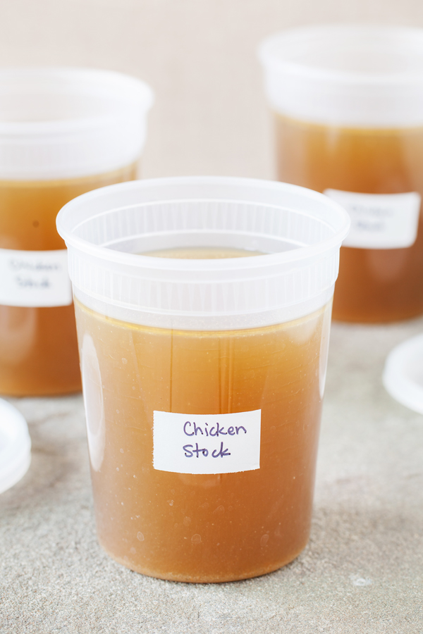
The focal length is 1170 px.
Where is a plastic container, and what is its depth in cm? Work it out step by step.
Position in the image: (204, 366)
Edge pixels: (204, 177), (204, 580)
Apparent span = 580 - 177 = 403 px
Actual span ≈ 16.4 cm
Depth = focal length · actual span / apparent span = 1170 · 16.4 / 403 = 47.6 cm
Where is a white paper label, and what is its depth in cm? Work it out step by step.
Position in the image: (206, 442)
Edge pixels: (154, 443), (259, 442)
Apparent span = √((259 - 154)² + (443 - 442)²) = 105 px
Actual span ≈ 4.2 cm
Depth = focal length · actual span / apparent span = 1170 · 4.2 / 105 = 46.8 cm
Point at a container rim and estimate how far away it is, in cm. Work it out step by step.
Position in the image: (202, 263)
Edge pixels: (58, 225), (348, 225)
Apparent span = 348 - 58 = 290 px
Actual span ≈ 11.4 cm
Depth = focal length · actual span / apparent span = 1170 · 11.4 / 290 = 46.0 cm
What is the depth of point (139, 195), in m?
0.53
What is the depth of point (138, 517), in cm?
48.8
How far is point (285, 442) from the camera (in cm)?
48.1
